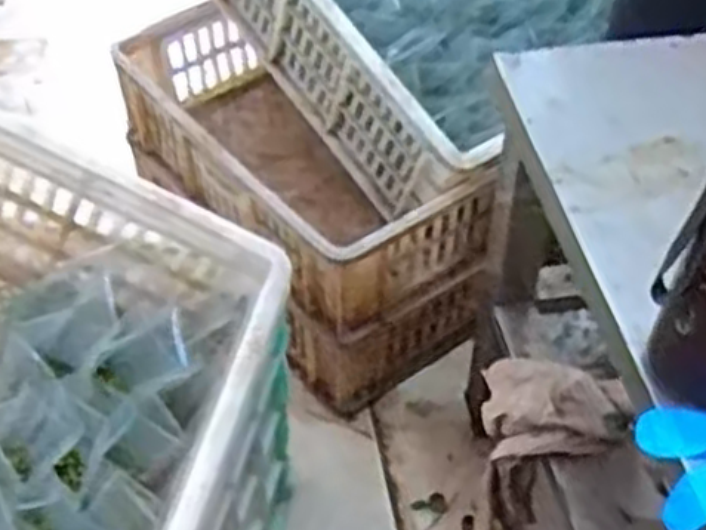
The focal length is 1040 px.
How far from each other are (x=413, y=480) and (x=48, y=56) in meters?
0.835

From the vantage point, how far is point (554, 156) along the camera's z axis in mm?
697

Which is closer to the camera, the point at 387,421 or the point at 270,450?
the point at 270,450

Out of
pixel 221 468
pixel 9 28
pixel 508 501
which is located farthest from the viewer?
pixel 9 28

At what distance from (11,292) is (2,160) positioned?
118mm

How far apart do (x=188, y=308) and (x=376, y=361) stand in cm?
28.9

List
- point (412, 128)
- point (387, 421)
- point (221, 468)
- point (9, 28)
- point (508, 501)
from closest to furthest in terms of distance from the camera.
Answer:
1. point (221, 468)
2. point (508, 501)
3. point (412, 128)
4. point (387, 421)
5. point (9, 28)

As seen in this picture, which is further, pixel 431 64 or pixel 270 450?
pixel 431 64

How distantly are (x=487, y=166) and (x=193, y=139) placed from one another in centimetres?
29.4

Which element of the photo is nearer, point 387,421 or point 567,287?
point 567,287

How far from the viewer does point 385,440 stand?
1049 mm

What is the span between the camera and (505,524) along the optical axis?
3.028 feet

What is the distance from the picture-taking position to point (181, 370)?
735mm

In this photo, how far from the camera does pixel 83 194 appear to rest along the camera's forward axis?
0.787 m

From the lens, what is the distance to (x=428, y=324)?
1084mm

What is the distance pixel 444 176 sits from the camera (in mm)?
981

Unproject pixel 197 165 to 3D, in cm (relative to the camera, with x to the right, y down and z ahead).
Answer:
(-15.8, -10.1, 106.9)

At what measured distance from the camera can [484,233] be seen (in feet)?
3.379

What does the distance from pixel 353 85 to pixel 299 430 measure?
34.7cm

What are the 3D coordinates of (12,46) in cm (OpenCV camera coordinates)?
(-47.9, -30.8, 150.2)

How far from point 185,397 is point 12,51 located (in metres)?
0.895

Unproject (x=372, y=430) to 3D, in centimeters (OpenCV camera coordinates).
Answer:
(2.0, 16.9, 106.1)

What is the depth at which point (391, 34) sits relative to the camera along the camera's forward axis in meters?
1.042
